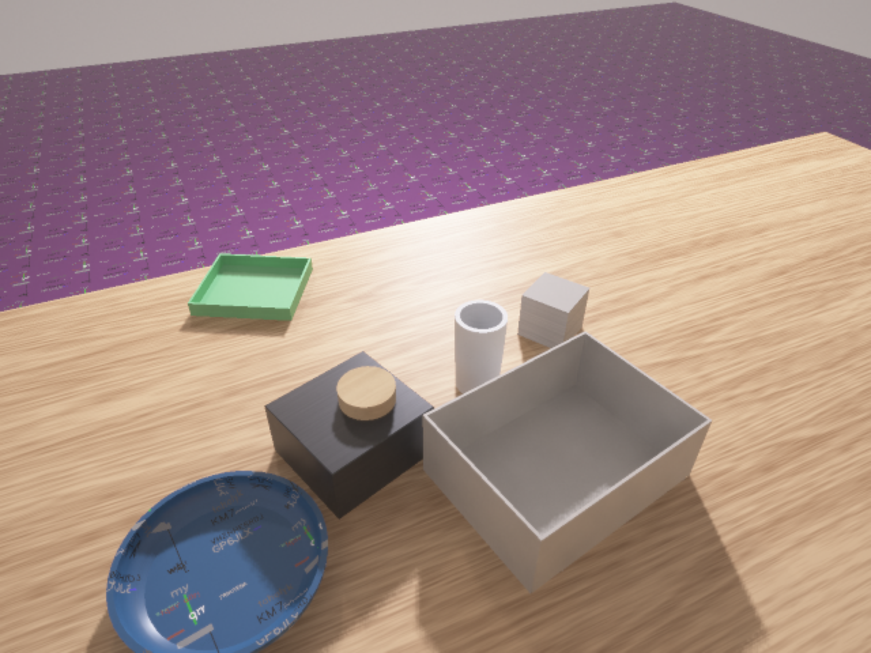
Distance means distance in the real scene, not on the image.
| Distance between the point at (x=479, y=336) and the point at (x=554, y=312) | 7.6cm |
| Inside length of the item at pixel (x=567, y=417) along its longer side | 11.4cm |
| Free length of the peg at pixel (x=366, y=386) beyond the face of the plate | 1.0cm |
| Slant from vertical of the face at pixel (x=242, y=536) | 90 degrees |
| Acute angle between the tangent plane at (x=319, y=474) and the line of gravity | 0 degrees |
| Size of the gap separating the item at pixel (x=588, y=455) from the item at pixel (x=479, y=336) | 2.2cm |
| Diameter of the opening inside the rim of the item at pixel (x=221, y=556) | 9.1cm |
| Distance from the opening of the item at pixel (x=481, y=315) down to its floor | 4.6cm |
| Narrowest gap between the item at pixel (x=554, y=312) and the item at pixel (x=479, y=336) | 4.3cm |
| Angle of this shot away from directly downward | 51 degrees |
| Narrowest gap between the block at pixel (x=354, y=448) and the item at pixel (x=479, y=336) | 4.3cm |
